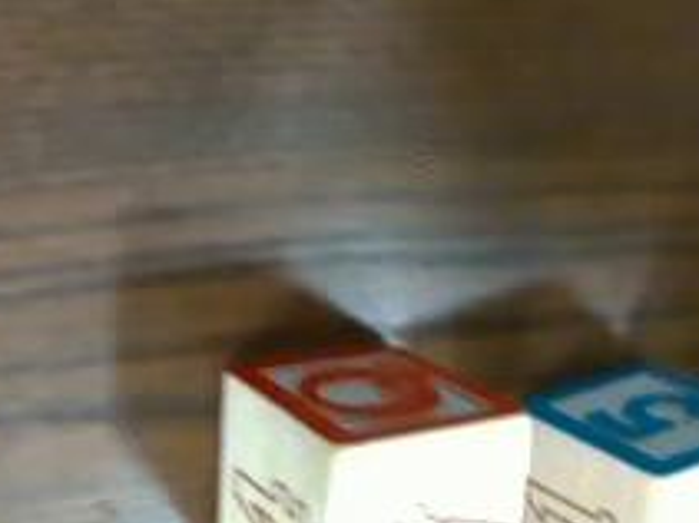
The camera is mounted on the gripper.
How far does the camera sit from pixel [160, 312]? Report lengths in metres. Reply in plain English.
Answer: Its depth is about 0.145 meters.
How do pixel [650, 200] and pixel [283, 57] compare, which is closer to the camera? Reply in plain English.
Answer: That would be pixel [283, 57].
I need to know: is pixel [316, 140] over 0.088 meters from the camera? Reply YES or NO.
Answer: YES.
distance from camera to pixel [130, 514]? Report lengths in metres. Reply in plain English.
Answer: Around 0.150 meters.
